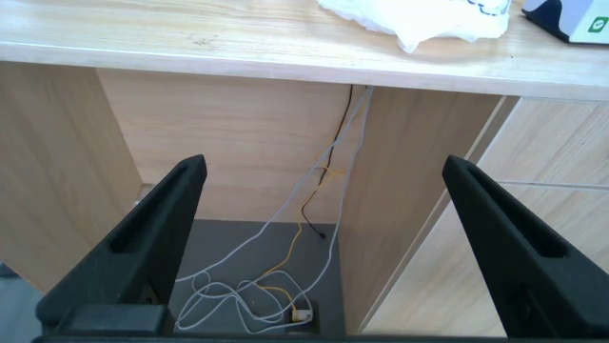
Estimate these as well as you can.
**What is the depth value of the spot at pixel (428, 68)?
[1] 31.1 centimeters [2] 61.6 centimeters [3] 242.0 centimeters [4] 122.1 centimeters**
1

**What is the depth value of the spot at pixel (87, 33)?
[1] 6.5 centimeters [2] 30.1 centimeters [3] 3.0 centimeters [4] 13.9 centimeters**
2

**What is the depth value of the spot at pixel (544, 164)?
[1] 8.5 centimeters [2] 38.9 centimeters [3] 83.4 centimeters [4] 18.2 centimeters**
2

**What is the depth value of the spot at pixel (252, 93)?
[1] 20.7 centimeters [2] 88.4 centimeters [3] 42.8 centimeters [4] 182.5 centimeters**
2

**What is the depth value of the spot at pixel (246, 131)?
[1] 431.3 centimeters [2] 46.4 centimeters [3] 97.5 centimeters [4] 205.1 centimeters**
3

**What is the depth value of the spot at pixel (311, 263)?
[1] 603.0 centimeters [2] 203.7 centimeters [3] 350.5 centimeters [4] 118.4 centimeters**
4

